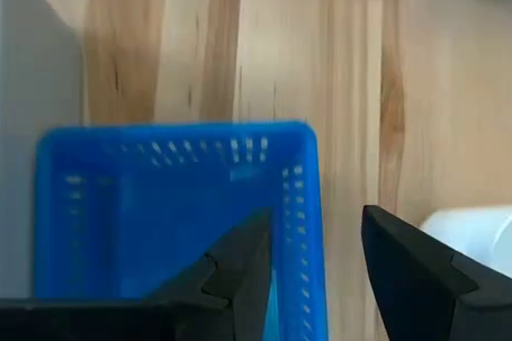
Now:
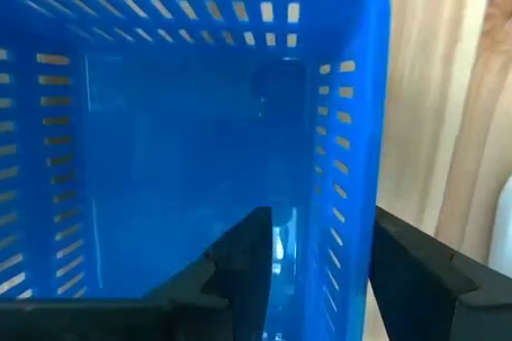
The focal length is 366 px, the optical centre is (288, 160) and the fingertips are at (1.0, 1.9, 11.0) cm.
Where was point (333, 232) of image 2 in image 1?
[303, 272]
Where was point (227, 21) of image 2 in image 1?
[225, 149]
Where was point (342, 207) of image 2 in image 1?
[307, 252]
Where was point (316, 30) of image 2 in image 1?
[277, 151]
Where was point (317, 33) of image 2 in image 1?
[278, 152]
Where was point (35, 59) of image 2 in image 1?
[97, 181]
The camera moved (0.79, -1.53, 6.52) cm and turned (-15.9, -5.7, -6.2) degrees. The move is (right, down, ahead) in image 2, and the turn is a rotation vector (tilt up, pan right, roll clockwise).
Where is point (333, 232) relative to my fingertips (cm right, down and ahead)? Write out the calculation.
In image 1: (303, 272)
Lens distortion: small
With the camera's turn undone = (303, 272) rotated by (15.9, 5.7, 6.2) degrees = (332, 171)
Shift in y = 171 - 232 = -61 px
Pixels from centre = 171 - 160 = 11 px
Depth = (focal length * move down - pixels from centre * move ahead) / shift = (366 * (-1.53) - 11 * 6.52) / (-61) = (-559.98 - 71.72) / (-61) = -631.7 / (-61) = 10.4 cm
Right of the camera = (x - centre x) * depth / focal length = (333 - 288) * 10.4 / 366 = 1.3 cm
Down from the camera = (y - centre y) * depth / focal length = (232 - 160) * 10.4 / 366 = 2.0 cm
Offset = (right, down, depth) - fingertips = (1.3, 2.0, 10.4) - (1.0, 1.9, 11.0) = (0.3, 0.1, -0.6) cm
Between the fingers? yes
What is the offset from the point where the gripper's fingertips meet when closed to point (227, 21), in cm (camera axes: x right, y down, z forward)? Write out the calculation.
In image 1: (225, 149)
Lens distortion: small
With the camera's turn undone = (225, 149) rotated by (15.9, 5.7, 6.2) degrees = (267, 39)
Shift in x = 267 - 227 = 40 px
Pixels from centre = 267 - 288 = -21 px
Depth = (focal length * move right - pixels from centre * move ahead) / shift = (366 * 0.79 - (-21) * 6.52) / 40 = (289.14 - (-136.92)) / 40 = 426.06 / 40 = 10.7 cm
Right of the camera = (x - centre x) * depth / focal length = (227 - 288) * 10.7 / 366 = -1.8 cm
Down from the camera = (y - centre y) * depth / focal length = (21 - 160) * 10.7 / 366 = -4.1 cm
Offset = (right, down, depth) - fingertips = (-1.8, -4.1, 10.7) - (1.0, 1.9, 11.0) = (-2.8, -6.0, -0.3) cm
Between the fingers? no
